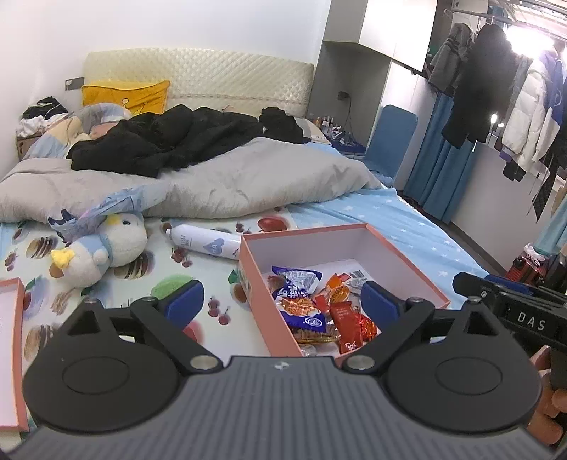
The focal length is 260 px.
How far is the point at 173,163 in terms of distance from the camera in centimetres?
79.1

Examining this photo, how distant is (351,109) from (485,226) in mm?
1662

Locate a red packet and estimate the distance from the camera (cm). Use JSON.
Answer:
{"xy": [346, 324], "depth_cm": 47.1}

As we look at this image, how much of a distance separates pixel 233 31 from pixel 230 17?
0.426 ft

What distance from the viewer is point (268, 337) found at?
431 mm

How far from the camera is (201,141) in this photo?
2.942ft

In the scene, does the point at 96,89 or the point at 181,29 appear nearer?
the point at 96,89

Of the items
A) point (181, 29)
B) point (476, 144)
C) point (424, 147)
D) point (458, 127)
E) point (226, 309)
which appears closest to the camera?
point (226, 309)

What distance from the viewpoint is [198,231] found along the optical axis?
612 mm

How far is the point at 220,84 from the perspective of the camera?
1.759m

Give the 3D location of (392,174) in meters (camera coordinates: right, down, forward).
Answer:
(0.839, -0.363, 1.886)

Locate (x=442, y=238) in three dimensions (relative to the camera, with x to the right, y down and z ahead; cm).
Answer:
(64.3, 6.6, 92.5)

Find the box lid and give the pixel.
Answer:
[12, 354]

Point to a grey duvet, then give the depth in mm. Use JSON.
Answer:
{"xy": [213, 184], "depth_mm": 789}

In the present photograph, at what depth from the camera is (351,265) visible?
2.268 ft

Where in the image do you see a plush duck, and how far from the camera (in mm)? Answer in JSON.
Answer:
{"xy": [103, 247], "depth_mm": 452}

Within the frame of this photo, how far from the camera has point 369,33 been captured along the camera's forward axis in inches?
57.90

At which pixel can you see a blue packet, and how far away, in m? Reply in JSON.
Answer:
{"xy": [301, 311], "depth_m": 0.474}

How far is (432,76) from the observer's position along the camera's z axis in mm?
1279

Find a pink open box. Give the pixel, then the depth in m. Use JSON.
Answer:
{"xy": [400, 254], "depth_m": 0.565}

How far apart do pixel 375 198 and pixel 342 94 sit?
4.966ft

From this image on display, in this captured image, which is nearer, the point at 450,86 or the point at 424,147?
the point at 450,86

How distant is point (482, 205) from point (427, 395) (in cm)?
263.2
